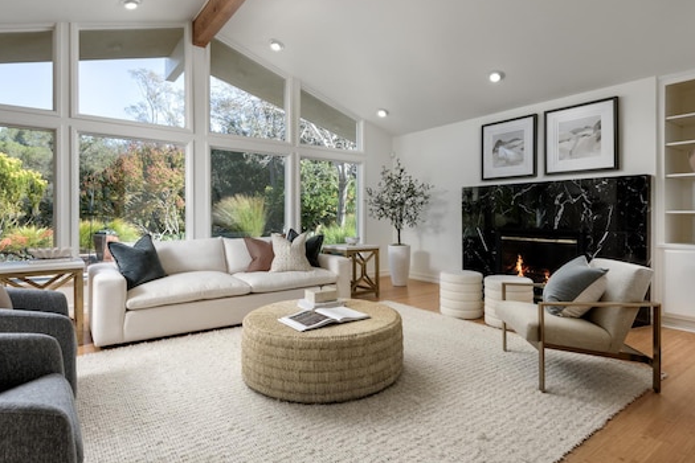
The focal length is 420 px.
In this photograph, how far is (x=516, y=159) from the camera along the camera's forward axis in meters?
5.07

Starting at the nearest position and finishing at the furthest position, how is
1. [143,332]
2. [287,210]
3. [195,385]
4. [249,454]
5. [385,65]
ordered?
[249,454] < [195,385] < [143,332] < [385,65] < [287,210]

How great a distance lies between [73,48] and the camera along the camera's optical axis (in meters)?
4.13

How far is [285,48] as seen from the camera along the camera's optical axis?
503 centimetres

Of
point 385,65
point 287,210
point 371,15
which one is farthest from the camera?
point 287,210

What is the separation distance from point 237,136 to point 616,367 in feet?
14.9

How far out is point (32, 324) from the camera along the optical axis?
6.34 ft

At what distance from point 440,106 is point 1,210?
4898mm

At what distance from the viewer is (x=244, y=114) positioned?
533 centimetres

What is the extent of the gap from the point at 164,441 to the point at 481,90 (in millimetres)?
4625

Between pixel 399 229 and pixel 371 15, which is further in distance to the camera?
pixel 399 229

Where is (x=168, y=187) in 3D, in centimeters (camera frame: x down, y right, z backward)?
(-51, -205, -482)

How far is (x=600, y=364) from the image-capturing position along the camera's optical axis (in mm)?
2856

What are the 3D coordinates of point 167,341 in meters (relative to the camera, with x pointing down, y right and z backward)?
(0.88, -1.43, -3.38)

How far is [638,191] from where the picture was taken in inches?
154

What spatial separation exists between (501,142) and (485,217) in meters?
0.98

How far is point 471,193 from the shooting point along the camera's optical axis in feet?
18.1

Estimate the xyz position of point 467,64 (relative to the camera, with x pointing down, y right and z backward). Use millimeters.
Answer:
(-1816, 1306, -4436)

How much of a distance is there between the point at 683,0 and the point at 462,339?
10.0ft

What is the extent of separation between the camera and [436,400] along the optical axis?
2.32m

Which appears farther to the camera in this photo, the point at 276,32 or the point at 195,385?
the point at 276,32

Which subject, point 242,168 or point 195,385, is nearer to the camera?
point 195,385

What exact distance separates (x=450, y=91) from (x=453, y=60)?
656mm
